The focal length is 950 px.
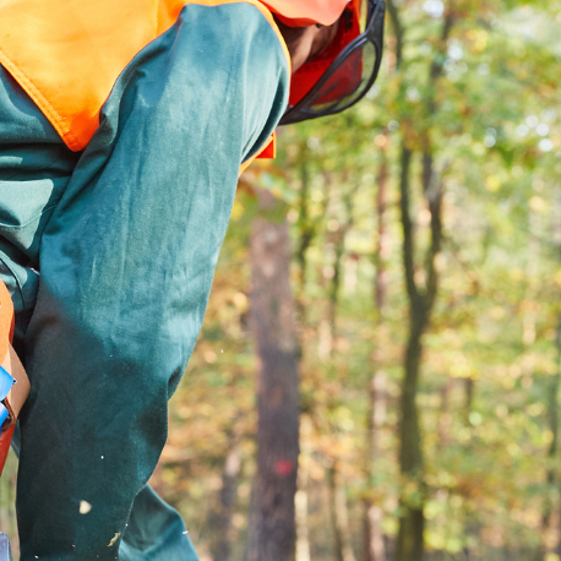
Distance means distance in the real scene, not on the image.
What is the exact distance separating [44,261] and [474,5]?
7.98m

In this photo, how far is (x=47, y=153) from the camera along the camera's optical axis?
163 centimetres

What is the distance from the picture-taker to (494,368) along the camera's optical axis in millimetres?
16168

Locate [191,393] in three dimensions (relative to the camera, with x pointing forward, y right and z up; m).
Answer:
(14.30, -1.30, -1.71)

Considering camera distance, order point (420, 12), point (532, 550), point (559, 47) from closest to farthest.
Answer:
point (420, 12), point (559, 47), point (532, 550)

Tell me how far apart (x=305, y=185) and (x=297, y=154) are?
3941mm

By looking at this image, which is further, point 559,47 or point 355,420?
point 559,47

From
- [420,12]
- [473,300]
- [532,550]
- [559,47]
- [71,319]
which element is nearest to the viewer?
[71,319]

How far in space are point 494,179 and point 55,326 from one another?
34.7 ft

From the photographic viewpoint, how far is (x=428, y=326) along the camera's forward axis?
9.91 m

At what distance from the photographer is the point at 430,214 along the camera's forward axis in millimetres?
9690

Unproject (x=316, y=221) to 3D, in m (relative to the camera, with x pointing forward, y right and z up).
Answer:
(11.78, 0.46, 0.71)

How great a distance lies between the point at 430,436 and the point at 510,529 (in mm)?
8960

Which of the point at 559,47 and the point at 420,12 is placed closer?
the point at 420,12

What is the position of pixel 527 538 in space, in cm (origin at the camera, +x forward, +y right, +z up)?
(2761, 750, -785)

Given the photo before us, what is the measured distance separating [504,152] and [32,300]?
7.01 m

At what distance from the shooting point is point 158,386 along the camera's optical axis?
152cm

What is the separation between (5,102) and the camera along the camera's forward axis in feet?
5.15

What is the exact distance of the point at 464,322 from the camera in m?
12.1

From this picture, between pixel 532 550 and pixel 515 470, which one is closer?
pixel 515 470

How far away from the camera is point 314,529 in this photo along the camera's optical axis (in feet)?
100

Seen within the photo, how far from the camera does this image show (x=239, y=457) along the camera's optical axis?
17836mm

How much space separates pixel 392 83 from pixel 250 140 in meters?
6.95
